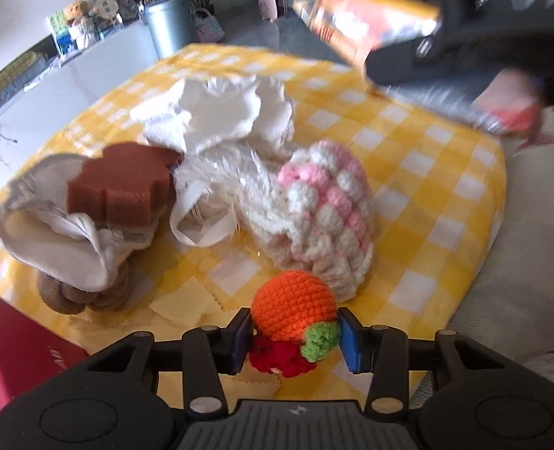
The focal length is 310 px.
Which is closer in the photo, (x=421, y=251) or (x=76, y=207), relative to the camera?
(x=76, y=207)

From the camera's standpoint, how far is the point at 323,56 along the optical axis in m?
1.33

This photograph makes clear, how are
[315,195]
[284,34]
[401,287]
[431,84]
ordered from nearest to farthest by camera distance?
[431,84] < [315,195] < [401,287] < [284,34]

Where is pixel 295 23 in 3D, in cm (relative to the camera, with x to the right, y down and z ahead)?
(9.3, -130.8, 169.8)

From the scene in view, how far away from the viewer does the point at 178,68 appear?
1.416ft

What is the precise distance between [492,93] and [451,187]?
0.17 metres

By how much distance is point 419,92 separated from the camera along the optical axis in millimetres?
96

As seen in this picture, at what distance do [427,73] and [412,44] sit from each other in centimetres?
1.2

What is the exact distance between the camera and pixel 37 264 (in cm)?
14.2

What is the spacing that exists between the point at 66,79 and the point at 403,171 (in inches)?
63.51

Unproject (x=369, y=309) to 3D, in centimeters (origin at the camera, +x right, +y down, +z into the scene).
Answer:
(5.6, 5.1, 17.8)

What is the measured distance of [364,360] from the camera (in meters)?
0.10

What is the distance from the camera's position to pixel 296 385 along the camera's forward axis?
0.16 meters

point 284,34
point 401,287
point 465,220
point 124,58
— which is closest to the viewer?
point 401,287

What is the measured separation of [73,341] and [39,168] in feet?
0.43

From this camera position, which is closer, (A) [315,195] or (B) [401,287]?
(A) [315,195]

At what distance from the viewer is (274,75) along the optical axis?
1.204 ft

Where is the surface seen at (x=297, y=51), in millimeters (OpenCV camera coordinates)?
(91, -872, 1385)

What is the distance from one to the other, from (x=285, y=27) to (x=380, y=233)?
6.254 feet

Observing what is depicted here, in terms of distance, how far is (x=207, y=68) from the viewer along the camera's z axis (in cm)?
40.8

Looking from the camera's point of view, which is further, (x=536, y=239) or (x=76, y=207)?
(x=536, y=239)

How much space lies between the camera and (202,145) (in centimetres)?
20.5

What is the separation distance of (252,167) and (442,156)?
177 millimetres
